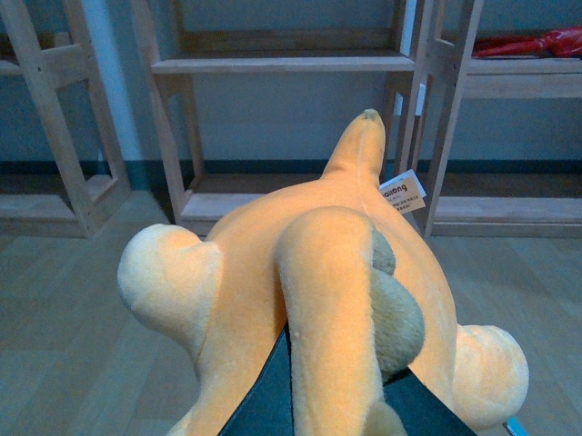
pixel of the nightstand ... not in frame
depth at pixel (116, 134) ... 130 cm
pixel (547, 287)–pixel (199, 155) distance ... 114 cm
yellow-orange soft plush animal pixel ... (236, 291)
